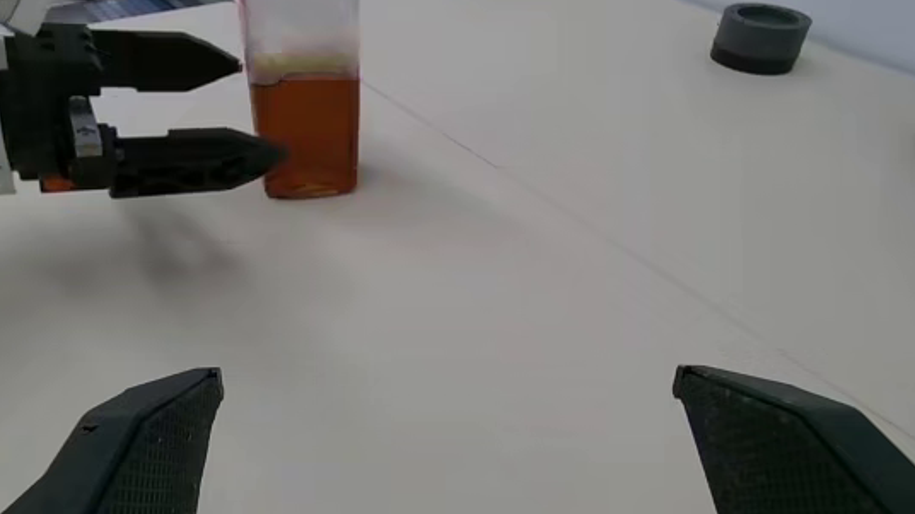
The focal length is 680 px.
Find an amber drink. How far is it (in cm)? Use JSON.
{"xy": [304, 132], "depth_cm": 34.2}
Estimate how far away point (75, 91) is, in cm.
25.8
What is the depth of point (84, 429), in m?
0.076
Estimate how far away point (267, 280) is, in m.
0.310
